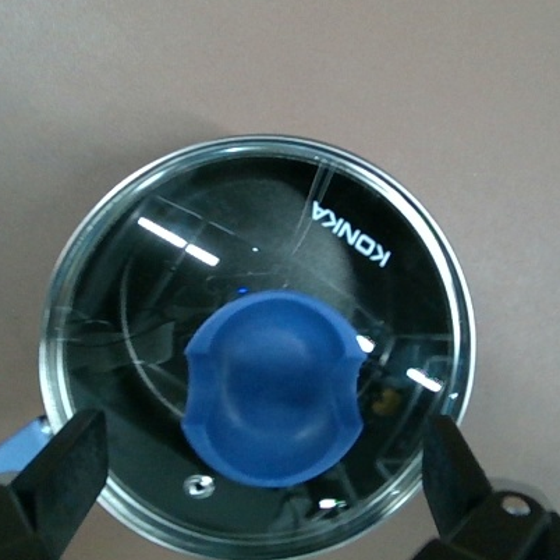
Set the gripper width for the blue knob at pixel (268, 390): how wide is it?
0.052 m.
